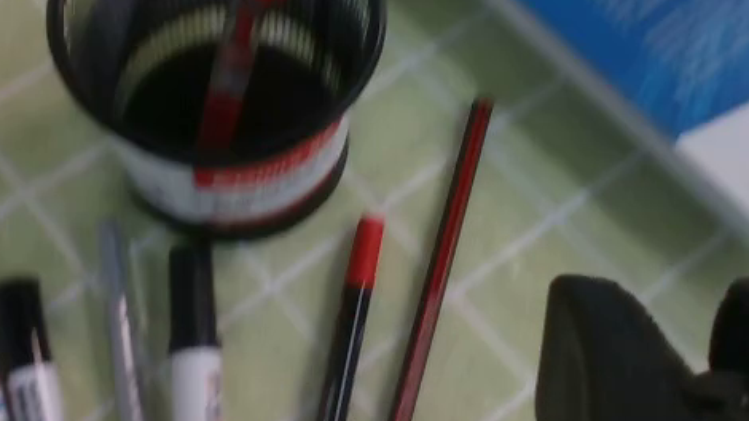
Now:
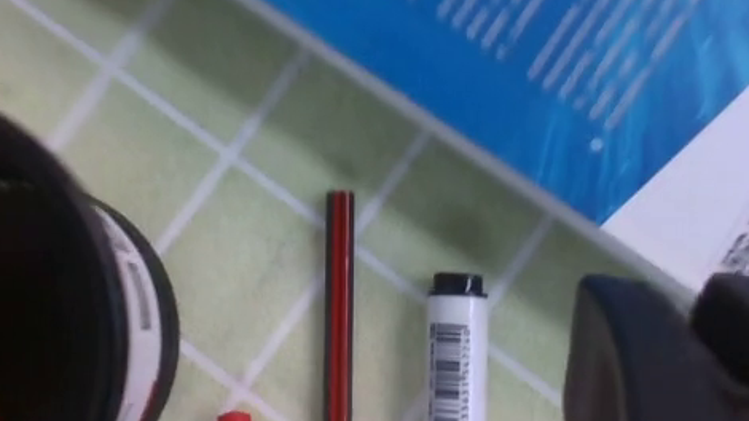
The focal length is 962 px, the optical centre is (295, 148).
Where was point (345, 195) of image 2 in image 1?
[487, 103]
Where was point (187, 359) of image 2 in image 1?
[346, 180]
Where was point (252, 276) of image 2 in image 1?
[408, 144]
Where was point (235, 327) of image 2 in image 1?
[387, 172]
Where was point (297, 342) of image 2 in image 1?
[427, 194]
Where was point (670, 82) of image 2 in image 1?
[733, 70]
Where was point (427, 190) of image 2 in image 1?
[544, 124]
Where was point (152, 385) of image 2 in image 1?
[339, 162]
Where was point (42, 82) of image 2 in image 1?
out of view
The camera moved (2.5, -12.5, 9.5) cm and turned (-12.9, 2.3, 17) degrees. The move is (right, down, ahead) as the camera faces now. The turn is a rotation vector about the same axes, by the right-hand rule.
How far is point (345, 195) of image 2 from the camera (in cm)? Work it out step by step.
Match in image 1: (487, 103)
Lens distortion: small
Without the rotation = (487, 103) rotated by (12.9, -2.3, -17) degrees = (400, -167)
Shift in y = -167 - 195 = -362 px
Pixels from centre = -167 - 148 = -315 px
Depth = (focal length * move down - pixels from centre * move ahead) / shift = (962 * (-12.5) - (-315) * 9.5) / (-362) = (-12025 - (-2992.5)) / (-362) = -9032.5 / (-362) = 25.0 cm
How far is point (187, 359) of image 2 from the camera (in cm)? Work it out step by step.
Match in image 1: (346, 180)
Lens distortion: small
Without the rotation = (346, 180) rotated by (12.9, -2.3, -17) degrees = (283, -47)
Shift in y = -47 - 359 = -406 px
Pixels from centre = -47 - 148 = -195 px
Depth = (focal length * move down - pixels from centre * move ahead) / shift = (962 * (-12.5) - (-195) * 9.5) / (-406) = (-12025 - (-1852.5)) / (-406) = -10172.5 / (-406) = 25.1 cm
